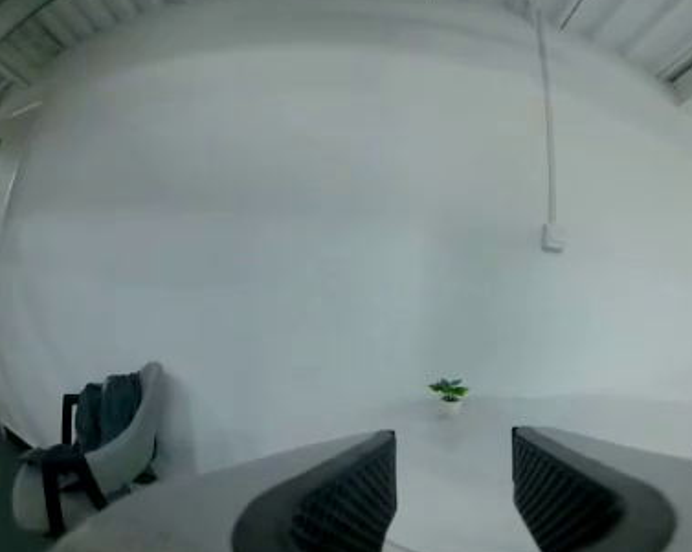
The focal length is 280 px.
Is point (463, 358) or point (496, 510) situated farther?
point (463, 358)

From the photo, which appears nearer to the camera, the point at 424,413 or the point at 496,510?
the point at 496,510

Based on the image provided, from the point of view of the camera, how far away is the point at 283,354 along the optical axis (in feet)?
2.787

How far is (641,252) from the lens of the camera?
67.5 centimetres

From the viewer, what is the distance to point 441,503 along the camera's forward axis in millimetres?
567

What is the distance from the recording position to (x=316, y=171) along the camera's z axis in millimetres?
895

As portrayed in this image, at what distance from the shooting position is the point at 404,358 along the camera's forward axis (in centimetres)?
79.1

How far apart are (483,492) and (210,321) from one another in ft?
3.136

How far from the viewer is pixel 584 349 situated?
0.689 metres

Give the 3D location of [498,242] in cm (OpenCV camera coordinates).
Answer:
(47.4, -11.2, 78.0)

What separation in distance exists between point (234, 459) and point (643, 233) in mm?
1763

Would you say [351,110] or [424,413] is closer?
[424,413]

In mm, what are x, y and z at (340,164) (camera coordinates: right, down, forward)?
(-30, -359, 886)

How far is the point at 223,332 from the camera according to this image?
88.6cm

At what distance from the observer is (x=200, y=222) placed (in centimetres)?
93.6

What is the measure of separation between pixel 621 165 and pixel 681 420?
1265 millimetres

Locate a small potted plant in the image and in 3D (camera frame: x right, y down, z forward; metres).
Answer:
[448, 389], at (0.249, 0.296, 0.637)

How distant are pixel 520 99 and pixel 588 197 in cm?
47.2
